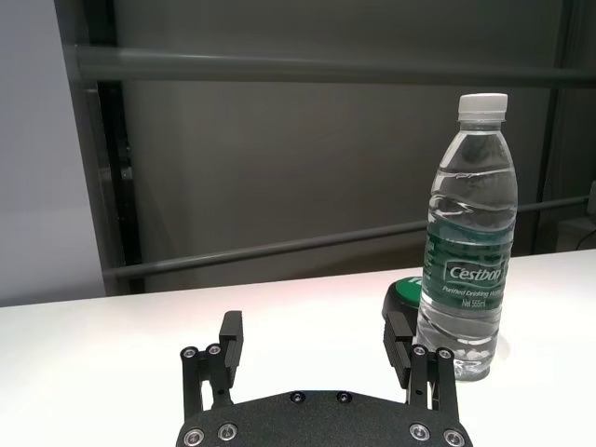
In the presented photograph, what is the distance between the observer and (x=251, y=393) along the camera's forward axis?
290 millimetres

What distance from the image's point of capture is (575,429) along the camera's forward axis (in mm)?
252

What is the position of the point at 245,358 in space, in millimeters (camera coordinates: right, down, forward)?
(-45, 124, 333)

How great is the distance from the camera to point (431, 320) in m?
0.300

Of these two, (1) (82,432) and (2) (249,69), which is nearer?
(1) (82,432)

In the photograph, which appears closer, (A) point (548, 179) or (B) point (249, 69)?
(B) point (249, 69)

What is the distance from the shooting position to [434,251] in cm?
28.7

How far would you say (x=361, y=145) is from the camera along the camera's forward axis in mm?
955

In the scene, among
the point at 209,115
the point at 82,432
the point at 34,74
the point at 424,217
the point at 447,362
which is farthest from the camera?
the point at 424,217

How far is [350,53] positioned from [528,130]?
0.677m

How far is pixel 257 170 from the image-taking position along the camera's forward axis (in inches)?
34.48

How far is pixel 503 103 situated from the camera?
25.7 centimetres

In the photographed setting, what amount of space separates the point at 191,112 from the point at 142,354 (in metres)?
0.587

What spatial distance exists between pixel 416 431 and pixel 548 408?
9.67 inches

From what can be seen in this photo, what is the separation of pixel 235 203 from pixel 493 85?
659mm

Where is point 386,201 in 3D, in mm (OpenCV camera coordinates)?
(256, -60, 1026)

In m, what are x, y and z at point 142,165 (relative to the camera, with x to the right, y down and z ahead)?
(-0.331, -0.125, 0.786)

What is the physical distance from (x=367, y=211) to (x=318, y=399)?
93.0 centimetres

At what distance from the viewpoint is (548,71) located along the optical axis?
887 millimetres

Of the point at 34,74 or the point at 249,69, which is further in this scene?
the point at 249,69

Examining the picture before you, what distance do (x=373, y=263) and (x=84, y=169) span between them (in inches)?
32.37

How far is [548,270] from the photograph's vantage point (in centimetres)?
51.6

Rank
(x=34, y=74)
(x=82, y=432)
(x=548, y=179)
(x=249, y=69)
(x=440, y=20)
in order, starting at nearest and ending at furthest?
(x=82, y=432) → (x=34, y=74) → (x=249, y=69) → (x=440, y=20) → (x=548, y=179)
